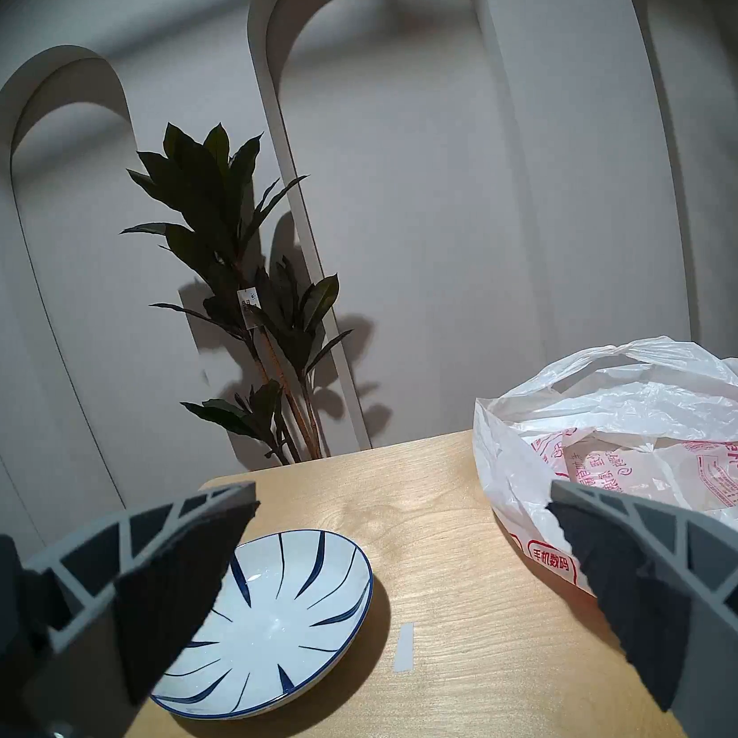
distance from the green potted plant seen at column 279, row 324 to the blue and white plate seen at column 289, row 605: 117.5 centimeters
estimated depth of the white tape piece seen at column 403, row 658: 30.0 centimeters
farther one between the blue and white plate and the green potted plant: the green potted plant
